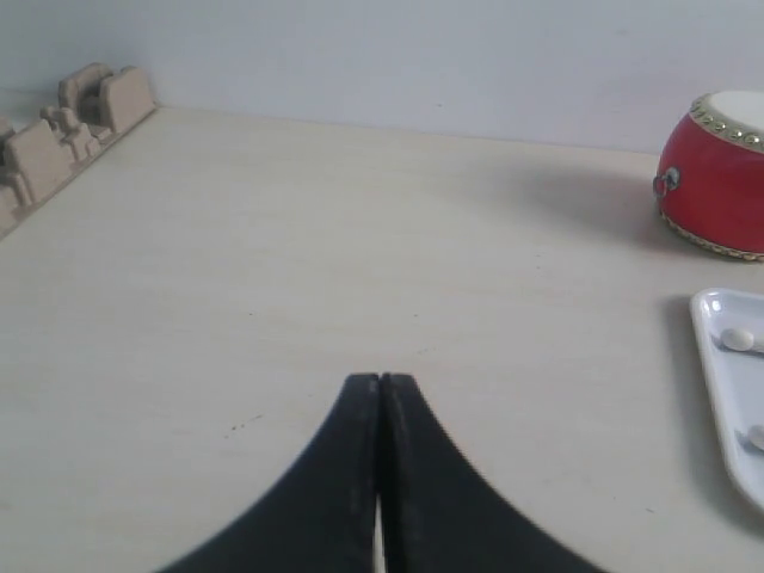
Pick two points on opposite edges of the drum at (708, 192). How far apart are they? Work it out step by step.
Actual size ~ 12.8 cm
Edge pixels: (708, 94), (708, 248)
Apparent size = 248 - 94 = 154 px
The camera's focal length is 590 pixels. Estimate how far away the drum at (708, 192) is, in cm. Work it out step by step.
Depth = focal length * actual size / apparent size = 590 * 12.8 / 154 = 49.0 cm
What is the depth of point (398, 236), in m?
0.493
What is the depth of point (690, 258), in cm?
48.7
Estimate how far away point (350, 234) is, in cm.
49.3
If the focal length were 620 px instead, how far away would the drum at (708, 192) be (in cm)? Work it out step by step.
Depth = focal length * actual size / apparent size = 620 * 12.8 / 154 = 51.5 cm
